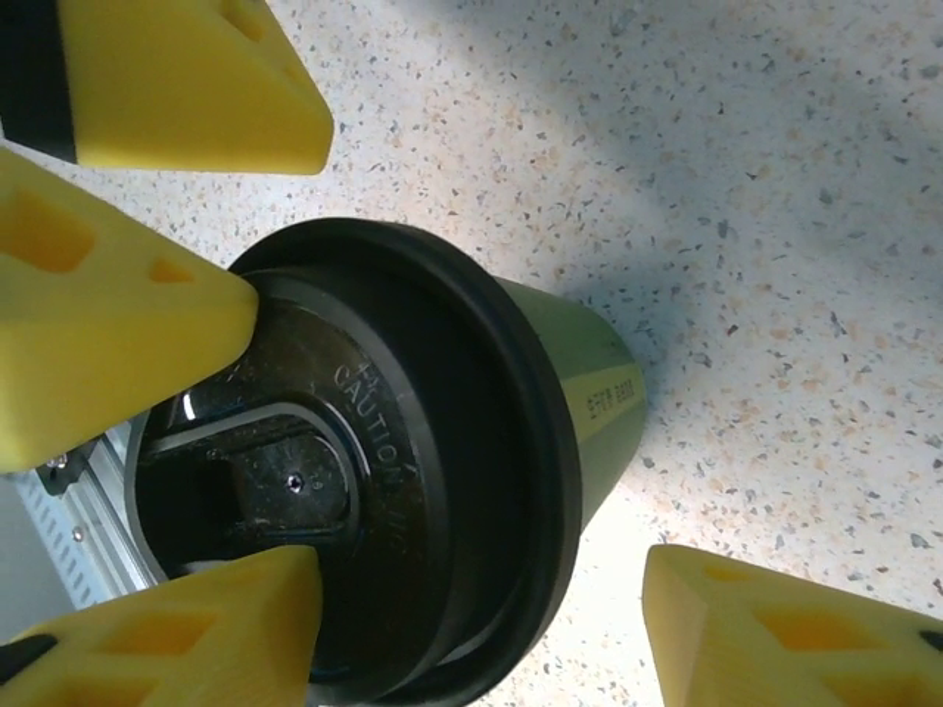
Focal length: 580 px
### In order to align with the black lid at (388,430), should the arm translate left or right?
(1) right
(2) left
2

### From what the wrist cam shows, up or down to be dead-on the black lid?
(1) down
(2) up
2

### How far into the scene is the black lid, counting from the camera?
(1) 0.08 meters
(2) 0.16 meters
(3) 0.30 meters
1

